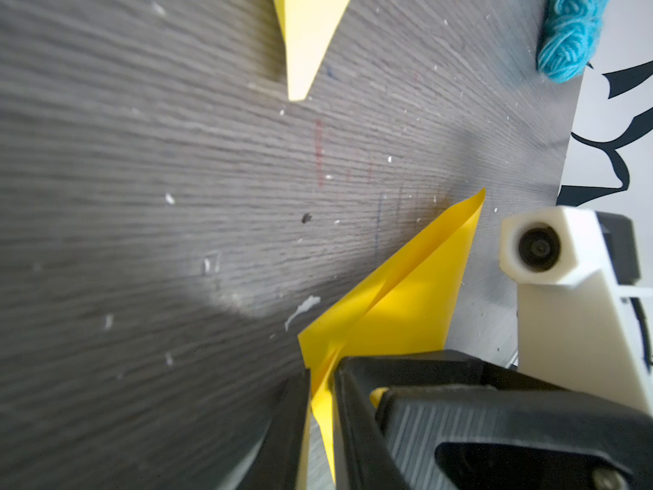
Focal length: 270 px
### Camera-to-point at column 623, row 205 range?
Around 20.1 inches

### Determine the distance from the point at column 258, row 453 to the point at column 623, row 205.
Around 28.1 inches

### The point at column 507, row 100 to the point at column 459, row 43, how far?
Around 4.0 inches

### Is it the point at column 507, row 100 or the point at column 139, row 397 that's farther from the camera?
The point at column 507, row 100

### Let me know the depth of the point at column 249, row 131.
Around 2.6 inches

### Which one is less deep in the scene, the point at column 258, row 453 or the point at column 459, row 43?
The point at column 258, row 453

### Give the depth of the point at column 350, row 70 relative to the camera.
Around 3.4 inches

